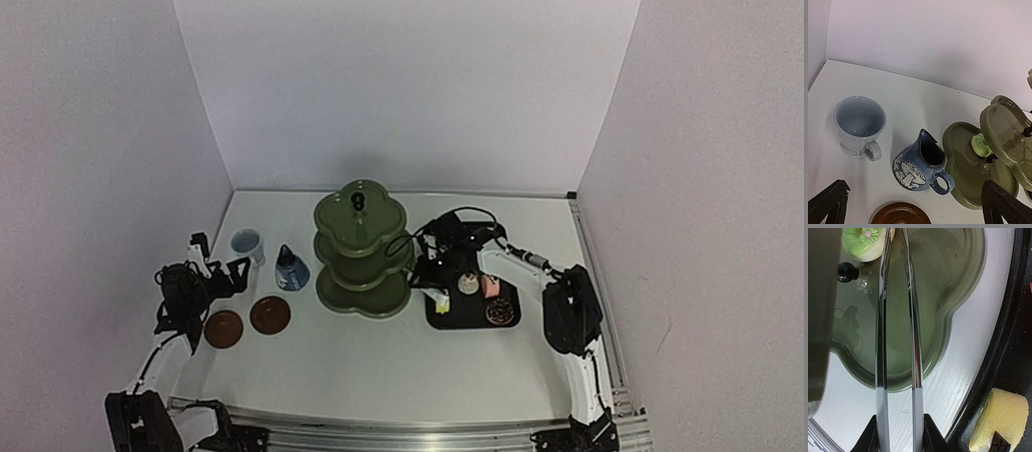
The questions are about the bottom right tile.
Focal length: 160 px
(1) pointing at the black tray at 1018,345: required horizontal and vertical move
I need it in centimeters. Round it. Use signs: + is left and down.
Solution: [-10, -3]
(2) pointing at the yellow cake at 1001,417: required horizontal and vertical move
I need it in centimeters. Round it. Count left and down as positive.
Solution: [-7, 0]
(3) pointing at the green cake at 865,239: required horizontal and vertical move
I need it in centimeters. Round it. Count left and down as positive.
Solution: [4, -12]
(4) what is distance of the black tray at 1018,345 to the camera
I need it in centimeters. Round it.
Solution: 11
